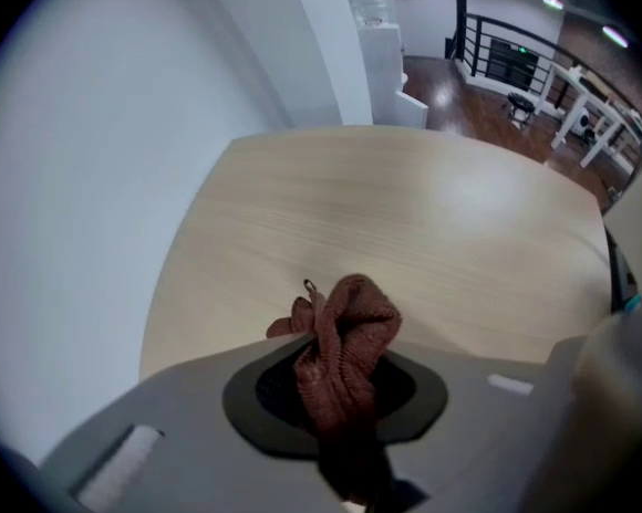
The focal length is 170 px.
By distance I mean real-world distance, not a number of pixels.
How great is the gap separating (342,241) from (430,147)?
0.244 metres

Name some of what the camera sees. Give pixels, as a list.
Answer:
- bunched reddish-brown cloth (343, 341)

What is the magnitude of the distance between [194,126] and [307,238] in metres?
0.458

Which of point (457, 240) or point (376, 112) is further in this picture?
point (376, 112)

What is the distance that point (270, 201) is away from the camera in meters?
0.274

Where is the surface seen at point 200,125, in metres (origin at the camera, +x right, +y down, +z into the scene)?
(-0.331, -0.356, 0.326)

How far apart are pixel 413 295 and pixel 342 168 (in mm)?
224

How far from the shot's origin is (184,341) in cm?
22.7

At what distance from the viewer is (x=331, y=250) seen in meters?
0.215

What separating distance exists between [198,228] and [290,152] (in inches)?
9.93

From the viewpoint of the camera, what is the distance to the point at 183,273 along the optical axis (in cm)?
27.5

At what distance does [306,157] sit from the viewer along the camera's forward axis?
294mm

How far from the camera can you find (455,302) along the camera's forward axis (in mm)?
156

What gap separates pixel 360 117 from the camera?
0.718 metres

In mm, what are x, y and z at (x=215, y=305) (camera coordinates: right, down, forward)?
(-164, 77, 231)

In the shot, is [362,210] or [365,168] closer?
[362,210]

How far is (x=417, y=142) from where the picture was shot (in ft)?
0.803

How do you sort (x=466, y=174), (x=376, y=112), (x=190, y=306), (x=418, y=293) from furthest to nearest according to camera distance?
(x=376, y=112), (x=190, y=306), (x=466, y=174), (x=418, y=293)
